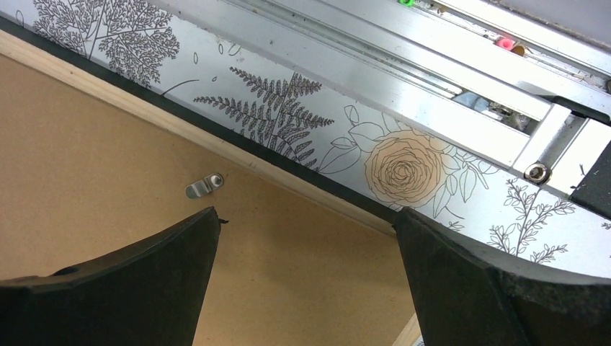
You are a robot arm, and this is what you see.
Q1. Guess how far the spot at x=327, y=202 is from the lens. (Unit: millimetres) Format: JSON
A1. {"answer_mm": 154}

Q2. ok so the spot at x=426, y=78 and the spot at x=420, y=262, which one is further away from the camera in this shot
Format: JSON
A2. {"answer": "spot at x=426, y=78"}

Q3. For this image, is the spot at x=436, y=247 less than 60 millimeters away from the camera? Format: JSON
A3. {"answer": false}

Q4. how far is the spot at x=420, y=262 from the spot at x=327, y=202 in real life
(Unit: millimetres) Format: JSON
A4. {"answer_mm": 52}

Q5. I'd like the distance from the camera to the spot at x=30, y=153. (Unit: millimetres) Format: JSON
A5. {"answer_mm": 177}

Q6. How far from the camera would you say the spot at x=139, y=107 is in millimetres? Format: JSON
A6. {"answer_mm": 158}

Q7. depth of the spot at x=258, y=269
(Unit: millimetres) Format: JSON
A7. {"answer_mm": 170}

